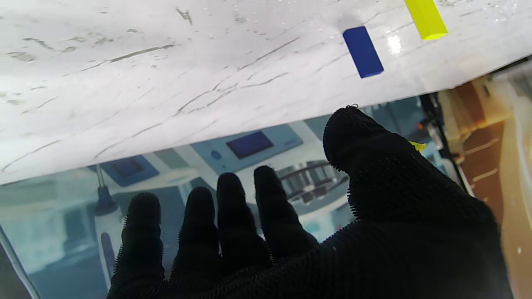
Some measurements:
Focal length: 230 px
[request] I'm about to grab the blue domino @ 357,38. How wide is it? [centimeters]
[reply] 2.0 cm.
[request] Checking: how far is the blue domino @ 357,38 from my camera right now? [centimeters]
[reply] 18.9 cm.
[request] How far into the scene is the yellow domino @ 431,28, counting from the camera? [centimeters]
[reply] 14.5 cm.
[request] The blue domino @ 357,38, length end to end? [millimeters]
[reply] 42 mm.
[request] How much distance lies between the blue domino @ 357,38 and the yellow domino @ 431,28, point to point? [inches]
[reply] 2.1 in.
